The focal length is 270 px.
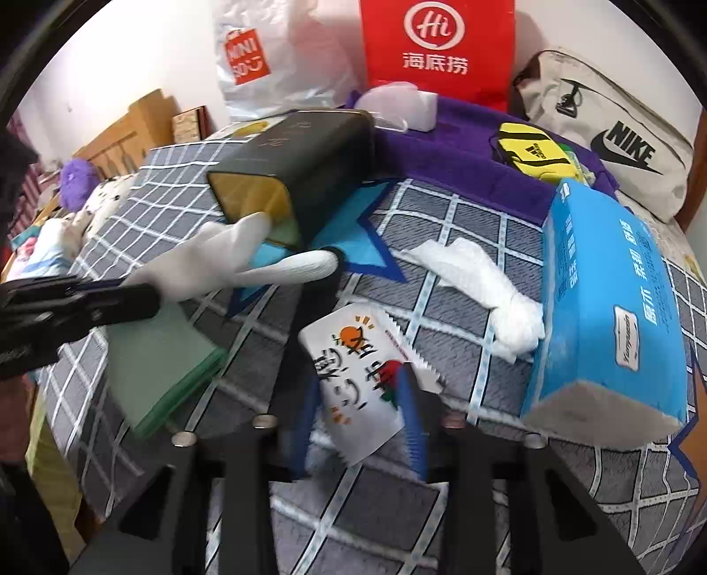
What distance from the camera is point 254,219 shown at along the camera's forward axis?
138 millimetres

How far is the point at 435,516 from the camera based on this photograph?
0.088m

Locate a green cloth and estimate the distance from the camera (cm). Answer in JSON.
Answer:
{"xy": [158, 367], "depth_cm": 11.5}

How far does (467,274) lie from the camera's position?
0.143 meters

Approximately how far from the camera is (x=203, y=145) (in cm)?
29.3

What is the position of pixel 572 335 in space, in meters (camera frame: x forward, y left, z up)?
(0.082, -0.083, -0.014)

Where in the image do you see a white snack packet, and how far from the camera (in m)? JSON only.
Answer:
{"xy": [358, 381], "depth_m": 0.116}

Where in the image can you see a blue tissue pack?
(614, 305)

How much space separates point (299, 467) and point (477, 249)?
0.147m

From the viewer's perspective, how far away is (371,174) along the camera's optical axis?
0.223 meters

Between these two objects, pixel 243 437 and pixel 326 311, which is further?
pixel 326 311

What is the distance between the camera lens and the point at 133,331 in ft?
0.350

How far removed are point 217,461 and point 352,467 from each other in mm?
65

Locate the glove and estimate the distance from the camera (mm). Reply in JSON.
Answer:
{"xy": [229, 261], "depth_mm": 127}

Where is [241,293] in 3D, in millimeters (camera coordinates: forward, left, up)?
(162, 75, 4)

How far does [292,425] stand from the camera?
0.077 m

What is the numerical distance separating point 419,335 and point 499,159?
19.1 centimetres

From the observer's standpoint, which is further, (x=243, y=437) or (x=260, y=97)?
(x=260, y=97)

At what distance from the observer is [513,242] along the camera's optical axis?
17.6cm

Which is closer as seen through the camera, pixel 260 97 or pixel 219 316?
pixel 219 316

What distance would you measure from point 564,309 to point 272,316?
0.499ft
